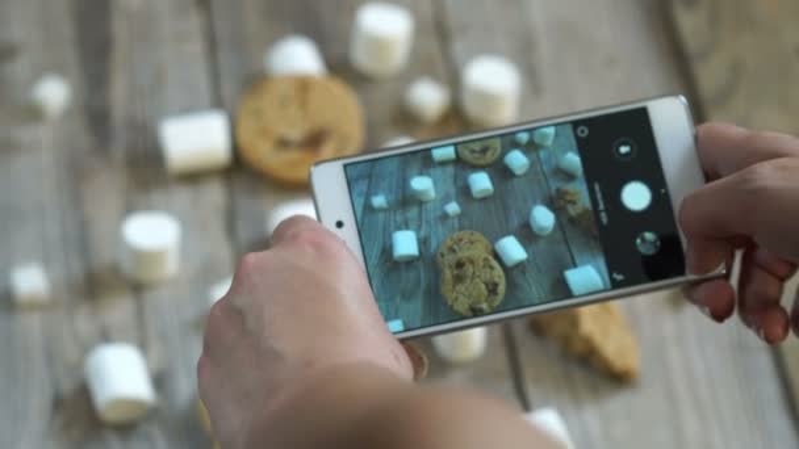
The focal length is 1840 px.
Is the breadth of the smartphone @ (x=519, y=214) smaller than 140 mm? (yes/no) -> yes
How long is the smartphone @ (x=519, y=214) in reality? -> Based on the photo, the length of the smartphone @ (x=519, y=214) is estimated at 119 mm.
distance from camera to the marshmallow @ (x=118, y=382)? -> Measured from the camera, the marshmallow @ (x=118, y=382) is 723 mm away.
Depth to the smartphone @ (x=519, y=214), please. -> The range from the camera to the smartphone @ (x=519, y=214) is 612 mm.
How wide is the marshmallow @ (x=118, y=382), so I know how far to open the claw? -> Side to side, the width of the marshmallow @ (x=118, y=382) is about 25 mm.
